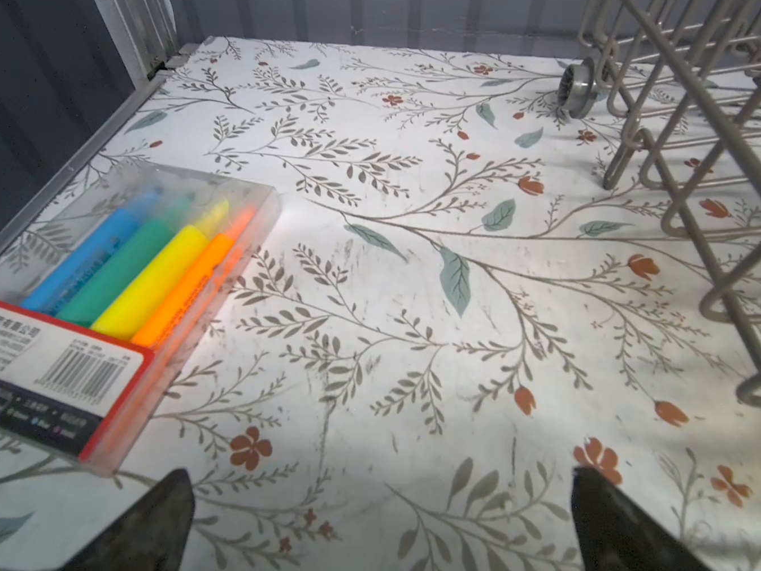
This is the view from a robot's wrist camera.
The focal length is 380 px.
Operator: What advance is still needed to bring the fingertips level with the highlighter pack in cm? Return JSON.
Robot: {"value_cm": 5.5}
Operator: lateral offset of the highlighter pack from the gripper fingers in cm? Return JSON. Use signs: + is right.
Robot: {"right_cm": -12.2}
